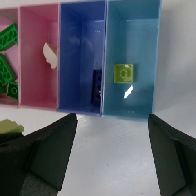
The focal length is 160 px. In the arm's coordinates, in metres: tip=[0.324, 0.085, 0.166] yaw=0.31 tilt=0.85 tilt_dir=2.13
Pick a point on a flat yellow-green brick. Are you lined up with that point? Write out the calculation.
Flat yellow-green brick: at (123, 73)
Going straight down, the gripper lands at: (137, 103)
Gap right in the picture ≈ -0.019 m
Gap up in the picture ≈ 0.051 m
Picture right, in the arm's axes = (cos(yaw), sin(yaw)) = (cos(0.31), sin(0.31)) = (0.952, 0.305)
Picture up, in the arm's axes = (-sin(yaw), cos(yaw)) = (-0.305, 0.952)
Move = gap right · picture right + gap up · picture up = -0.019 · (0.952, 0.305) + 0.051 · (-0.305, 0.952) = (-0.034, 0.043) m
Goal = tip + move = (0.324, 0.085) + (-0.034, 0.043) = (0.290, 0.128) m
Length of the move = √((-0.034)² + 0.043²) = 0.055 m
Lined up (within 0.02 m)? 0.055 ≥ 0.02, so no
